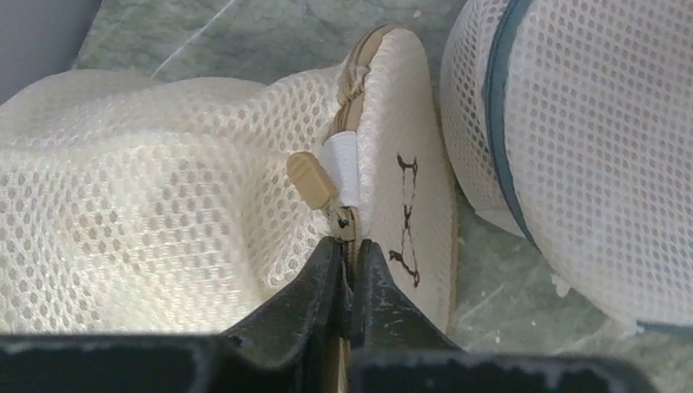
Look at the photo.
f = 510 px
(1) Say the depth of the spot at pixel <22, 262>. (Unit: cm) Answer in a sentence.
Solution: The distance from the camera to the spot at pixel <22, 262> is 16.9 centimeters.
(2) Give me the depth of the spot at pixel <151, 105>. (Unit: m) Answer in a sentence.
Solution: The camera sees the spot at pixel <151, 105> at a depth of 0.178 meters.
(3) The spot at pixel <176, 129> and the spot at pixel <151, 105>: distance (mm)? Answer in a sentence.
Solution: Between the spot at pixel <176, 129> and the spot at pixel <151, 105>, the distance is 20 millimeters.
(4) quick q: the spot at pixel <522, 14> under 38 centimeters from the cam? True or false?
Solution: True
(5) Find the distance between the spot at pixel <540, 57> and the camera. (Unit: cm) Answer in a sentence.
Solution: From where the picture was taken, the spot at pixel <540, 57> is about 17.1 centimeters away.
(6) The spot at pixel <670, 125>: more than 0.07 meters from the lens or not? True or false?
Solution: True
